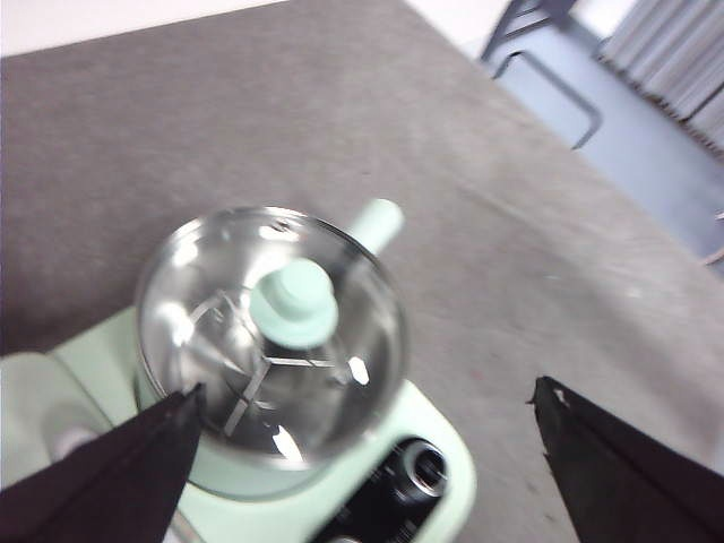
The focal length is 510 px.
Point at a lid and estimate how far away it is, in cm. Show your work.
Location: (265, 306)
Edges: (165, 242), (380, 416)
Span in pixels = sqrt((380 - 165)^2 + (416 - 242)^2) = 277 px
Real span: about 15.7 cm
Distance = focal length * real span / span in pixels = 510 * 15.7 / 277 = 28.9 cm
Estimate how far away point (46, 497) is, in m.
0.08
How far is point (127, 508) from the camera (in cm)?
9.1
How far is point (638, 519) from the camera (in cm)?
8.2
